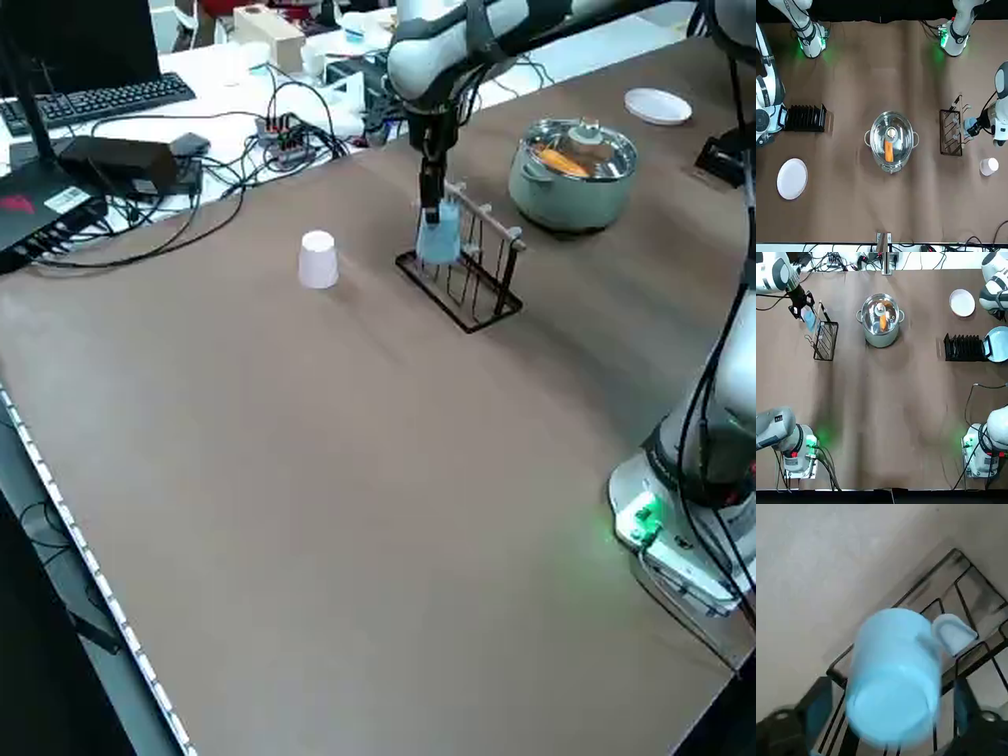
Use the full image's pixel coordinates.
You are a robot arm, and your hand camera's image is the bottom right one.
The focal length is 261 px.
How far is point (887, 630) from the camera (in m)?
0.17
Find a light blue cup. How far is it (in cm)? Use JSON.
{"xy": [893, 671], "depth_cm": 14.5}
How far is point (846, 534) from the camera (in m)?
0.29
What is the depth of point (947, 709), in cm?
36.0
